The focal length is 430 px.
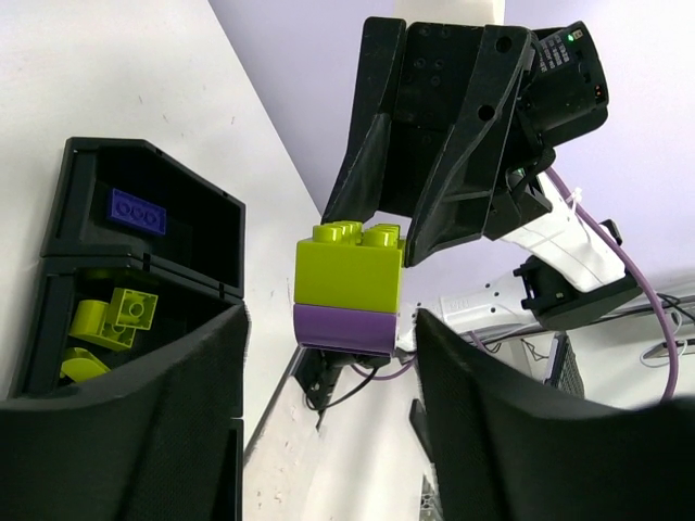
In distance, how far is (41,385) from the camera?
296 mm

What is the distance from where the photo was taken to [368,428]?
0.796 metres

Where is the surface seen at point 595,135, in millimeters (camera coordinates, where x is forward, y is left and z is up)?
(704, -417, 214)

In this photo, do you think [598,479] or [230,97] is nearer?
[598,479]

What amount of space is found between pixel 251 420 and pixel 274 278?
0.707 ft

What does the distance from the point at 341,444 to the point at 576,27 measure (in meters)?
0.646

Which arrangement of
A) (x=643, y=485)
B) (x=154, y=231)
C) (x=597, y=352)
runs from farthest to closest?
1. (x=597, y=352)
2. (x=154, y=231)
3. (x=643, y=485)

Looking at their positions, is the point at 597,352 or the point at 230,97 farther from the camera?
the point at 597,352

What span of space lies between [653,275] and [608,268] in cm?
49.8

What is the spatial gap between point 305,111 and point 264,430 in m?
0.557

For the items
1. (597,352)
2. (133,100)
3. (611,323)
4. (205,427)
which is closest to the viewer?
(205,427)

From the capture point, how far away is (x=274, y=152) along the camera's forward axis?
75.8cm

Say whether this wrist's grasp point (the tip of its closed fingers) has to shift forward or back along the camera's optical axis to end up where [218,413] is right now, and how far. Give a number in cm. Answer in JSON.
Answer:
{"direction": "back", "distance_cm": 3.5}

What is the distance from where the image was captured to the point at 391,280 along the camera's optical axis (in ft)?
0.414

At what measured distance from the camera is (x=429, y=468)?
1.006m

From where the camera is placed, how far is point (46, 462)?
53 mm

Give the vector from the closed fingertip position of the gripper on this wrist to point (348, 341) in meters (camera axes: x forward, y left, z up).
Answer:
(-0.017, -0.007, -0.007)

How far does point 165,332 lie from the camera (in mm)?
445

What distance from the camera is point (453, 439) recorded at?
0.093 metres

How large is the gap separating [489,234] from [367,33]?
20.7cm

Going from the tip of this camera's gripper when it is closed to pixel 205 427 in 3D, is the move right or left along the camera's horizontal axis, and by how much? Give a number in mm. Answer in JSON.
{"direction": "left", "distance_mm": 29}

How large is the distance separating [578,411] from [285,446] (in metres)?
0.558

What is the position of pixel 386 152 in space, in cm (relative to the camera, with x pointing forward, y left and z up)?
(22.4, -2.1, 5.8)

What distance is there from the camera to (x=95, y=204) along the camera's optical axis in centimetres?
41.2

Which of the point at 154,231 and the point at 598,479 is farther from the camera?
the point at 154,231

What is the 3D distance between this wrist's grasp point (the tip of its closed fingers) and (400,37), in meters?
0.143

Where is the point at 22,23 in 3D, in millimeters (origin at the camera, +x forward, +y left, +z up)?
(400, 307, 228)
